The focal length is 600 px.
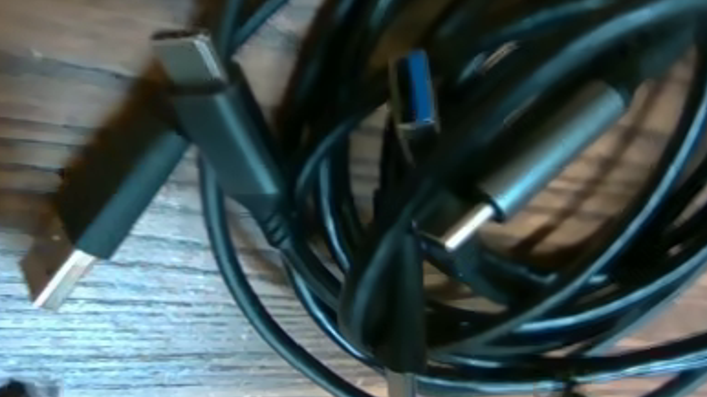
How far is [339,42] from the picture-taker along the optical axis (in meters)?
0.103

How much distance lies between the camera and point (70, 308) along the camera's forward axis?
0.368 ft

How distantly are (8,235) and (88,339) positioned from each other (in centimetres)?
2.8

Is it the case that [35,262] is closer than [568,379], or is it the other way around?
[35,262]

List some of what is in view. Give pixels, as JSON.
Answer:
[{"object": "cables", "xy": [546, 160]}]

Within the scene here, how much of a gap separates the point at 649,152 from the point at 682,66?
20 millimetres

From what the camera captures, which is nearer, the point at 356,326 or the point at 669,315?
the point at 356,326

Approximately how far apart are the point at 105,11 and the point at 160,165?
2.6cm

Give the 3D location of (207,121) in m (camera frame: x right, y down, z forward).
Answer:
(-0.019, -0.010, 0.077)

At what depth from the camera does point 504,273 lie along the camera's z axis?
0.444ft

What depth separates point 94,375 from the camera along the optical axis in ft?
0.398

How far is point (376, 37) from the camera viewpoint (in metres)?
0.101

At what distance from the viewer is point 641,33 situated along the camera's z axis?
74mm

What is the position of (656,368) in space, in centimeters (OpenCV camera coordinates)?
(6.1, 3.5, 12.6)

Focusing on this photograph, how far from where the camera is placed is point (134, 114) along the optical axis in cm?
9.9

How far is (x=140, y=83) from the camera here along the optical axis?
0.319 feet

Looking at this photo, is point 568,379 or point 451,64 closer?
point 451,64

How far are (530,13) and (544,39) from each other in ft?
0.104
